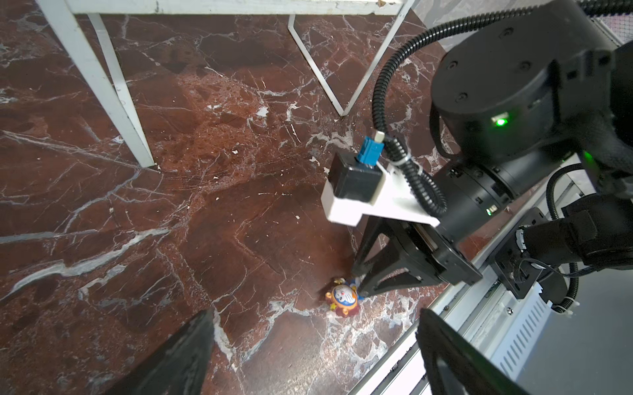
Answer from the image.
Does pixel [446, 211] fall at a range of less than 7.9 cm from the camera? nope
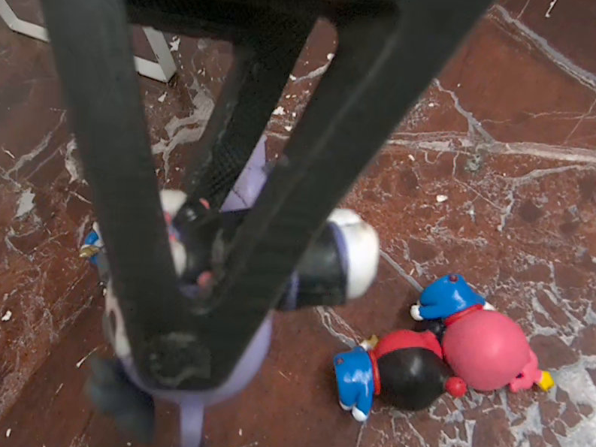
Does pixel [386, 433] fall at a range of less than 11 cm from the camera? nope
